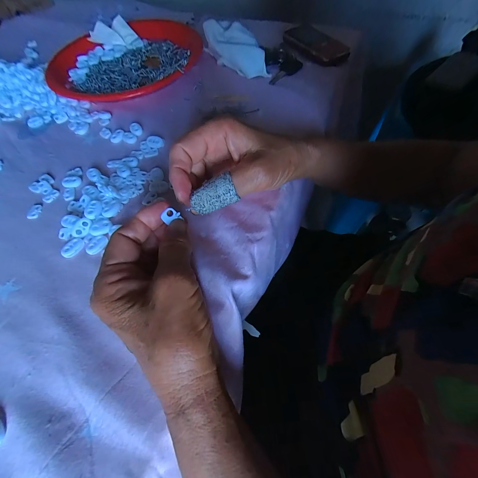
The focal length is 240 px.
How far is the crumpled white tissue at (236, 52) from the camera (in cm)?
37.7
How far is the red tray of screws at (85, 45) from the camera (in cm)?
41.1
